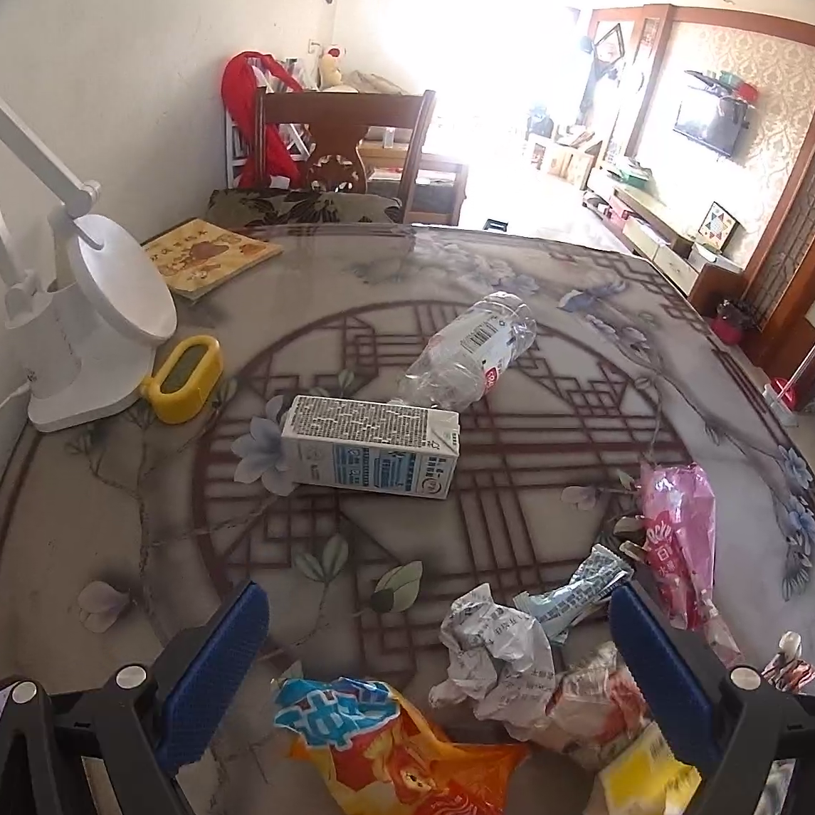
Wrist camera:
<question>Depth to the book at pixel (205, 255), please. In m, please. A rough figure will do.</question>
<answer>0.47 metres</answer>
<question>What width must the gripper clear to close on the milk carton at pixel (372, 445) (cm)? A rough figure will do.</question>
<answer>6 centimetres</answer>
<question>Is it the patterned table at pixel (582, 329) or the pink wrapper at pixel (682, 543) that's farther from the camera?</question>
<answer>The patterned table</answer>
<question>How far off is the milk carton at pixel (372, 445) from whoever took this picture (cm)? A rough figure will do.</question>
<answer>26 centimetres</answer>
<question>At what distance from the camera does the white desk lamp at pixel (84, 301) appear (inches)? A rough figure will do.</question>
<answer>10 inches</answer>
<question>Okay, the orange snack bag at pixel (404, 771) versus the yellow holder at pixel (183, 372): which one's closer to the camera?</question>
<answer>The orange snack bag</answer>
